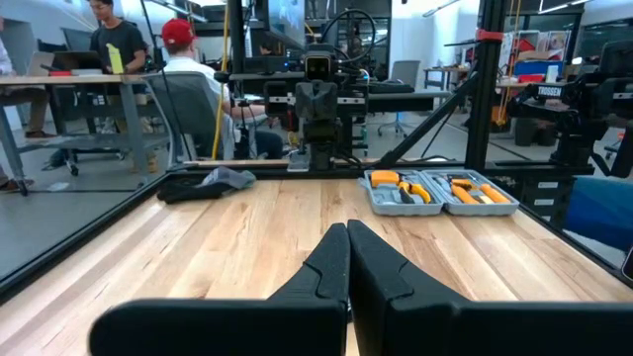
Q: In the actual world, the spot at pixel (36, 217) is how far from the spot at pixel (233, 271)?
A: About 264.0 cm.
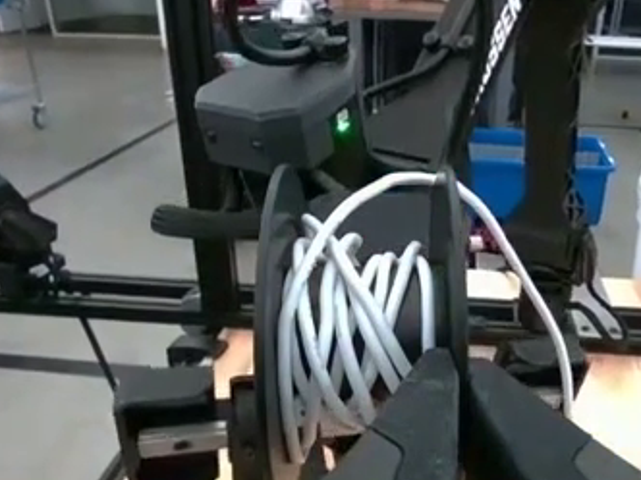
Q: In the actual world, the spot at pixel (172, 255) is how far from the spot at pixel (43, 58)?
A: About 418.0 cm.
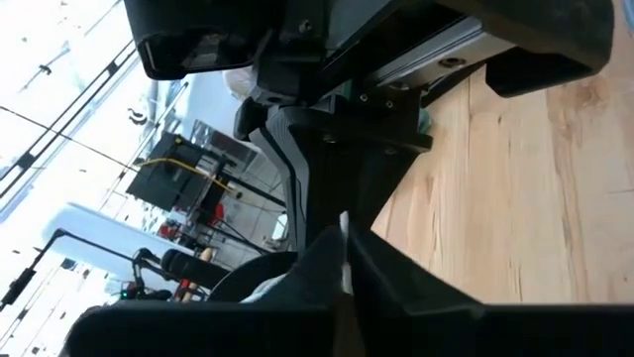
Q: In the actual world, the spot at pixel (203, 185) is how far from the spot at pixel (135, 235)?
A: About 102.9 cm.
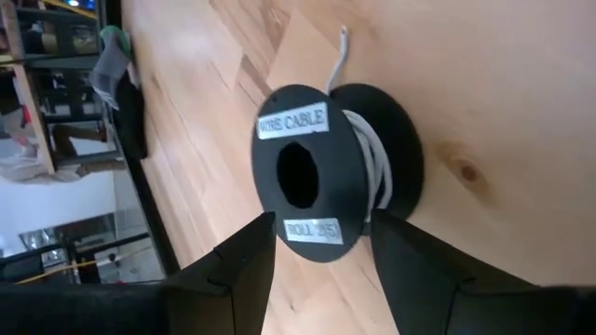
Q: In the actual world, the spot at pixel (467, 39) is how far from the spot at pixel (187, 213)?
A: About 34.4 cm.
